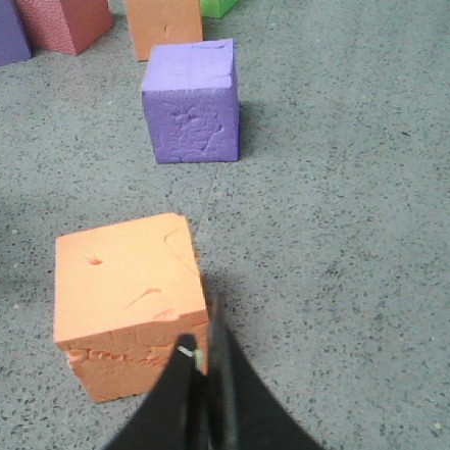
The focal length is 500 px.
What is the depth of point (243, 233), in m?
0.308
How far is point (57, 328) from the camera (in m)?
0.206
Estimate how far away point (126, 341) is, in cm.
21.1
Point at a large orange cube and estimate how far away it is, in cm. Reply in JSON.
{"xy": [129, 283], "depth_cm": 21.8}
